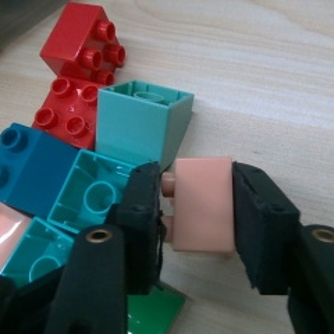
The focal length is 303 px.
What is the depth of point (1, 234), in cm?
12.3
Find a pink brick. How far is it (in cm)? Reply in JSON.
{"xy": [202, 204], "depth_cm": 9.6}
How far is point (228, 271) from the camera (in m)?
0.120
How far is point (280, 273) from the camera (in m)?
0.076
